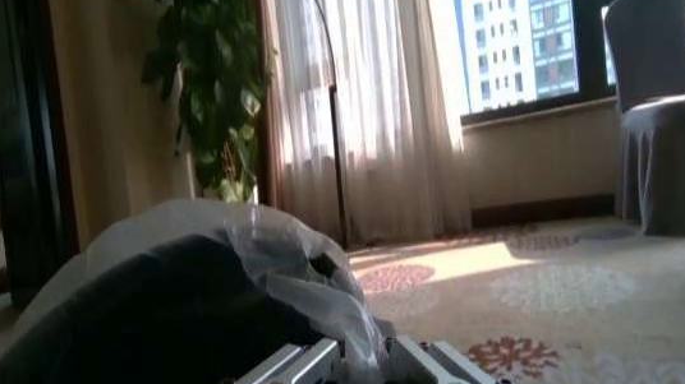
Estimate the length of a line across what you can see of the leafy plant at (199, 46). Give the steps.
Actual size ≈ 62.2 cm
Edge pixels: (143, 63), (256, 30)
Apparent size = √((256 - 143)² + (63 - 30)²) = 118 px
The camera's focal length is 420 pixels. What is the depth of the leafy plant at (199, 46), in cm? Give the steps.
Distance = focal length · actual size / apparent size = 420 · 62.2 / 118 = 221.4 cm
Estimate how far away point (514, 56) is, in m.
2.459
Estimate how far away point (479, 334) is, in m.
1.099
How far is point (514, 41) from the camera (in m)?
2.453
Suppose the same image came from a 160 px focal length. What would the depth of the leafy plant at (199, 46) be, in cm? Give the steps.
Distance = focal length · actual size / apparent size = 160 · 62.2 / 118 = 84.3 cm
